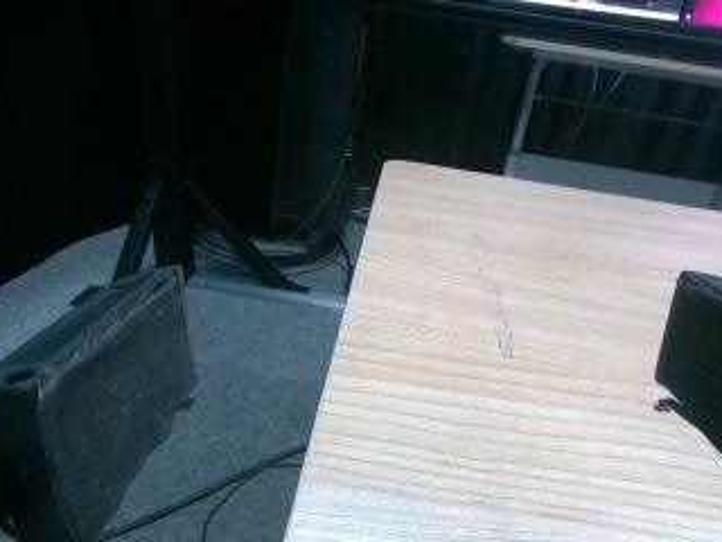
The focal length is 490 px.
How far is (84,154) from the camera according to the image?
1.218 m

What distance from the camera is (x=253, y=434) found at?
0.860m

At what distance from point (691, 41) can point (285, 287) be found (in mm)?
960

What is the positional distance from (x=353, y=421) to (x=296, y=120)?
131.0 centimetres

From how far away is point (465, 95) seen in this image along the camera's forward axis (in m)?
1.477

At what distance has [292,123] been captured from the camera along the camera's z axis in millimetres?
1400

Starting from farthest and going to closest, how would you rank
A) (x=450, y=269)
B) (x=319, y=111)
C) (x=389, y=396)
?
(x=319, y=111)
(x=450, y=269)
(x=389, y=396)

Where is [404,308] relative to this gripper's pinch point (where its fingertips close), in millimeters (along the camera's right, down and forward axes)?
(10, 14, 162)

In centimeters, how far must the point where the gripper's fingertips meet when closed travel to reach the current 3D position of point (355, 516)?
8.6

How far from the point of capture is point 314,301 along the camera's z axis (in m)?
1.264

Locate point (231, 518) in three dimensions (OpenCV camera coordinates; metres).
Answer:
(-0.188, 0.359, 0.712)

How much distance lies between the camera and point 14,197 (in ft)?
3.559

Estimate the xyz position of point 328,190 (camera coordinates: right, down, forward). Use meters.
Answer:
(-0.097, -0.240, 1.469)

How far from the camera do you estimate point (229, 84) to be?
4.356 ft

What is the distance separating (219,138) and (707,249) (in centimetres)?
125.7

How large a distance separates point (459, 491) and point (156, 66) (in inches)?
38.04

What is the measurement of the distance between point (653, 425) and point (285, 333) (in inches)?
38.79

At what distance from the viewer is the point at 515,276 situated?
323mm

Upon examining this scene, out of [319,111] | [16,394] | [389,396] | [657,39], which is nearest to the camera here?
[16,394]

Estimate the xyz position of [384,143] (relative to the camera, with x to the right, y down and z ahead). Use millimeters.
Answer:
(76, -406, 1552)

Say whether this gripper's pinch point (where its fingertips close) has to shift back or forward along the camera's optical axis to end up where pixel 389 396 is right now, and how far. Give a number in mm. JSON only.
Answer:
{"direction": "forward", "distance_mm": 98}

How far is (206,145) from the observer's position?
139.8cm

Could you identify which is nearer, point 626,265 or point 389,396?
point 389,396

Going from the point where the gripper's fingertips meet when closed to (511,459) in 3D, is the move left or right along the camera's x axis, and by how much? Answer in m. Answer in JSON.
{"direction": "right", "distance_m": 0.043}

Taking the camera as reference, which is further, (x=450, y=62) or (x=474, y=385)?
(x=450, y=62)

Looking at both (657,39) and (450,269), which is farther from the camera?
(657,39)

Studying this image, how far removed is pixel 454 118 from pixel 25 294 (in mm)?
1240
